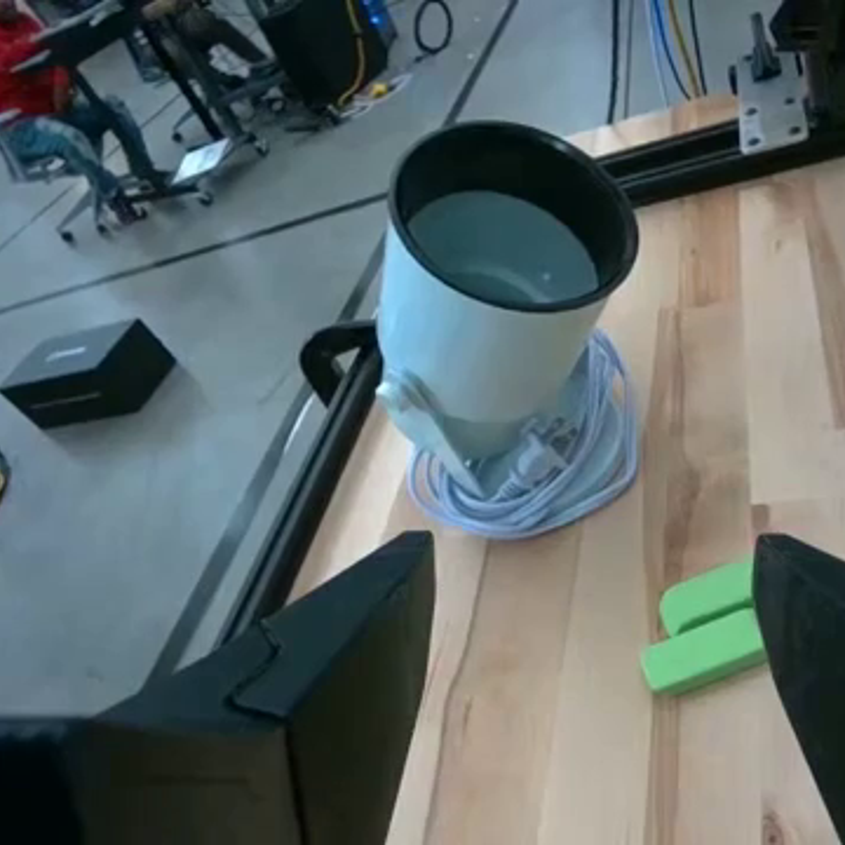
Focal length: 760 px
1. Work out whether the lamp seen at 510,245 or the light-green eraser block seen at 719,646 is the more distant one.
lamp
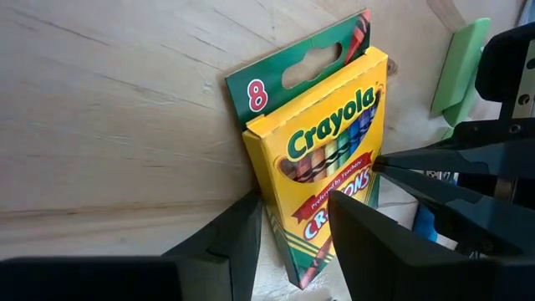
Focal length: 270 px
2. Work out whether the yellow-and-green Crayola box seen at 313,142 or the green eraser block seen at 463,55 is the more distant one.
green eraser block
